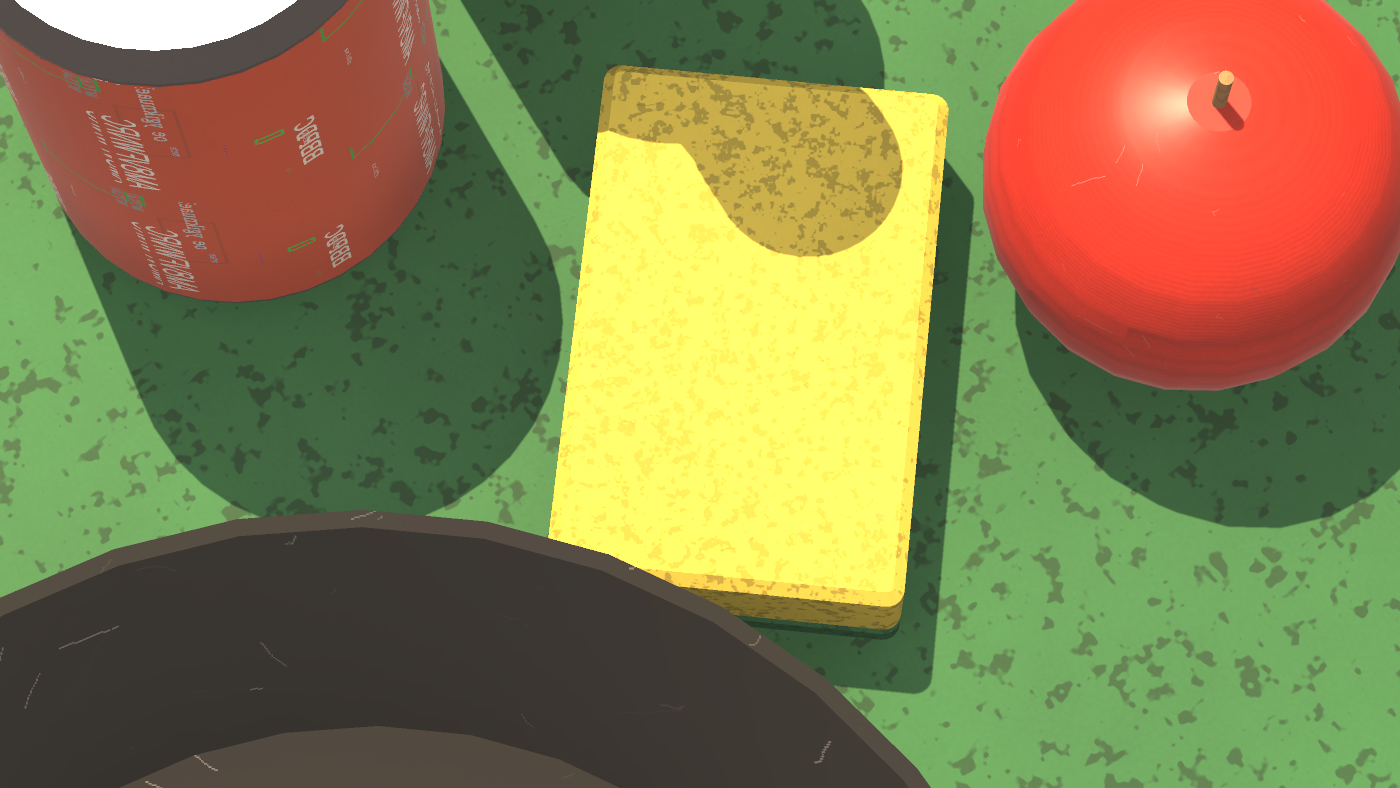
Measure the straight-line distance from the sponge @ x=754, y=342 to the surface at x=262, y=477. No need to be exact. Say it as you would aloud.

nine centimetres

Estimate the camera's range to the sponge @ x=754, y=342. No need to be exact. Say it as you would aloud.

sixty-nine centimetres

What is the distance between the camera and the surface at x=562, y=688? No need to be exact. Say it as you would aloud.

sixty-eight centimetres

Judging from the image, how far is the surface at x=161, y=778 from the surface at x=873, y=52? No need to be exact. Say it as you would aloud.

nineteen centimetres

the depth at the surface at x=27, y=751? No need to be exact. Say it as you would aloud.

sixty-eight centimetres

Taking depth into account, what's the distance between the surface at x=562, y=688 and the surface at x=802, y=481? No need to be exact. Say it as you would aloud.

five centimetres

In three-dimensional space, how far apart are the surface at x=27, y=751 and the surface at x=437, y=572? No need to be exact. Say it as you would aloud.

eight centimetres

